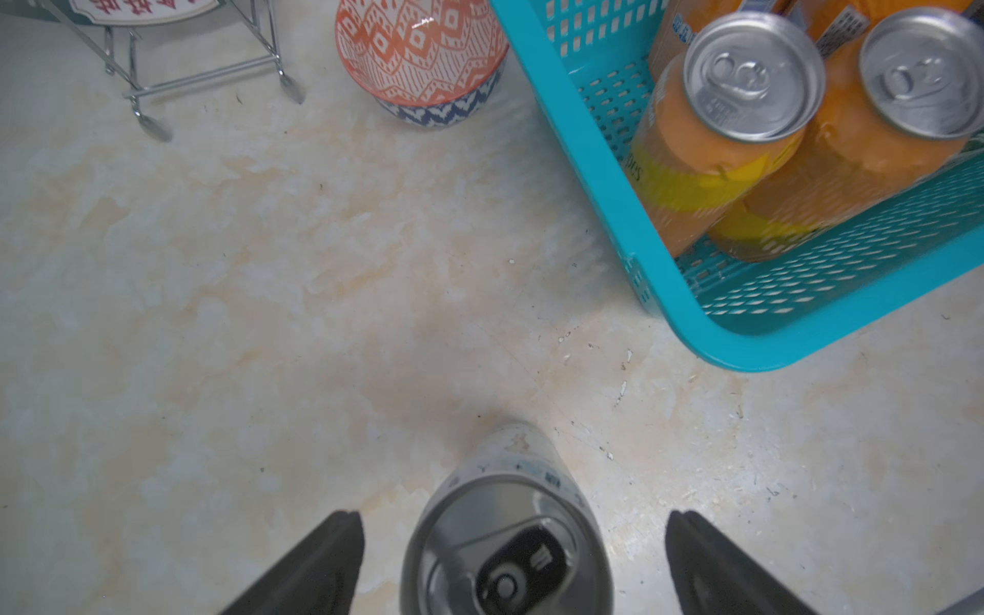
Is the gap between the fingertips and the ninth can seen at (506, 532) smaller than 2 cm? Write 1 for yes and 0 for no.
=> 1
